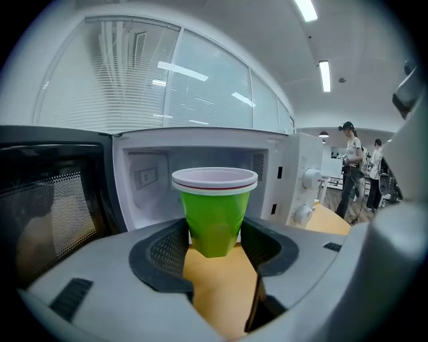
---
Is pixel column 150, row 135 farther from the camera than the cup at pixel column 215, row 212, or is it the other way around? Pixel column 150, row 135
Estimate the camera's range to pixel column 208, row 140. ~172 millimetres
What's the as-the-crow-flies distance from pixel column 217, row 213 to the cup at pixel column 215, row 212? ~2 millimetres
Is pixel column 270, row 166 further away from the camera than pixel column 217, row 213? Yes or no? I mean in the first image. Yes
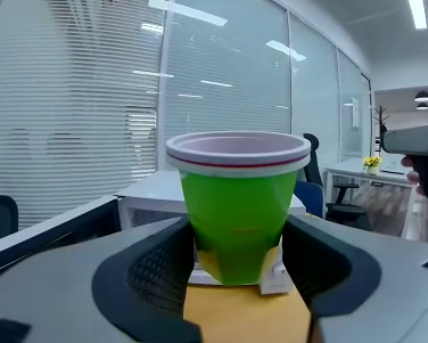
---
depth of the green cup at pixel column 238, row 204 ~68 millimetres
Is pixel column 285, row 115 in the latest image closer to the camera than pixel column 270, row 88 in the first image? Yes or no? Yes
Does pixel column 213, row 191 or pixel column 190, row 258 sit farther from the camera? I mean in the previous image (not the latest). Pixel column 190, row 258
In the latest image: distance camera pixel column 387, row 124 ~2999 millimetres
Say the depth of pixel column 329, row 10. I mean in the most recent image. ~1542 millimetres
